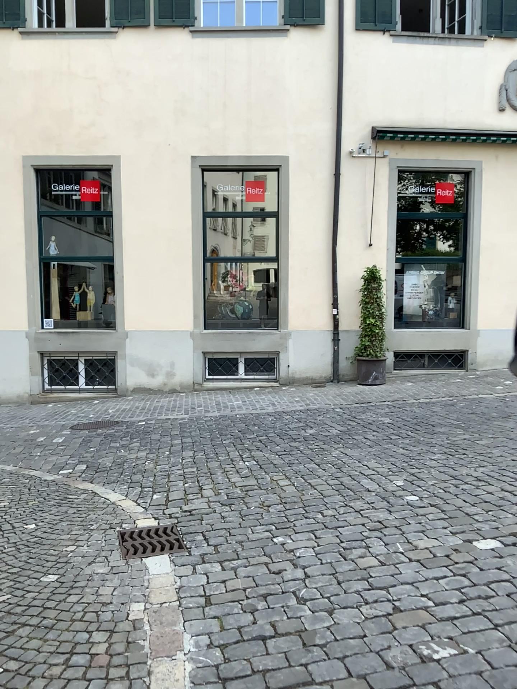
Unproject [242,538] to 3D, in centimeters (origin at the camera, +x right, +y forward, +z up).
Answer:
(-11, 365, -125)

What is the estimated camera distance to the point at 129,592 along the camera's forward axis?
118 inches

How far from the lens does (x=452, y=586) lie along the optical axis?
282cm

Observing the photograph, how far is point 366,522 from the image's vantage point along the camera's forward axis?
3.77 meters

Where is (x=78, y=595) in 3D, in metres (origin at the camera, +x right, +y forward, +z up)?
(-0.94, 2.97, -1.31)

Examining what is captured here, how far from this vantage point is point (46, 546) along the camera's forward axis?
11.9ft

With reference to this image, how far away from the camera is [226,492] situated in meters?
4.62

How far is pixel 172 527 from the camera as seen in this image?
3.88 metres

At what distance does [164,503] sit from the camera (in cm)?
442

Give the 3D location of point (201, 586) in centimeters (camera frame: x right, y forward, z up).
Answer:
(-30, 301, -128)

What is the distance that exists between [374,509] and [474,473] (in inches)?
42.9

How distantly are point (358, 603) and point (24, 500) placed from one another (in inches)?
116

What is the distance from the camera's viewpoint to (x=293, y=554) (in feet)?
11.0

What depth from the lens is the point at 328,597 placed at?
281 cm
